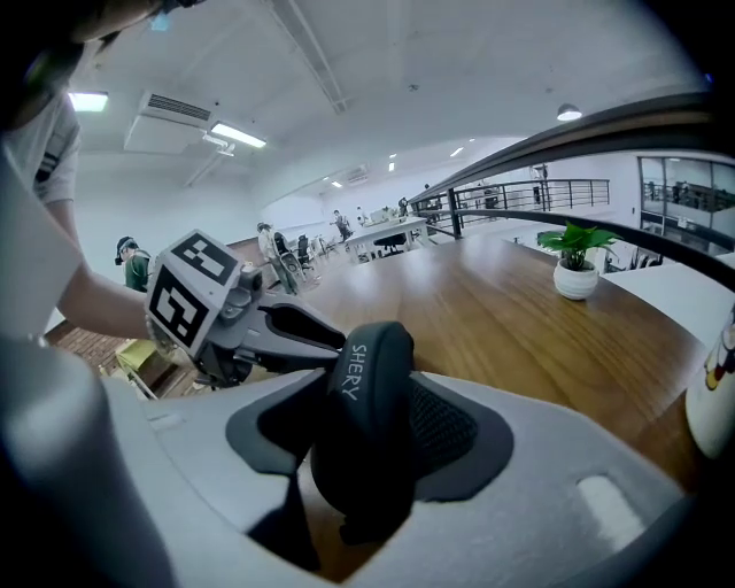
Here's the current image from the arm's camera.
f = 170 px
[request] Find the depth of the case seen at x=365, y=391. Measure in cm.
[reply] Maybe 9.6 cm.
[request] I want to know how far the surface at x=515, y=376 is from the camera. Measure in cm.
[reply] Close to 11.5 cm.
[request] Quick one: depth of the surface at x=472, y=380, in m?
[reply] The depth is 0.130 m.
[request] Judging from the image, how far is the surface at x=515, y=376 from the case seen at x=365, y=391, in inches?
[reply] ~5.1 in
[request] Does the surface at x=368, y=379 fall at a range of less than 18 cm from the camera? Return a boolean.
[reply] True
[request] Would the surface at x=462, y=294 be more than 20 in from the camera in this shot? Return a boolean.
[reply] False
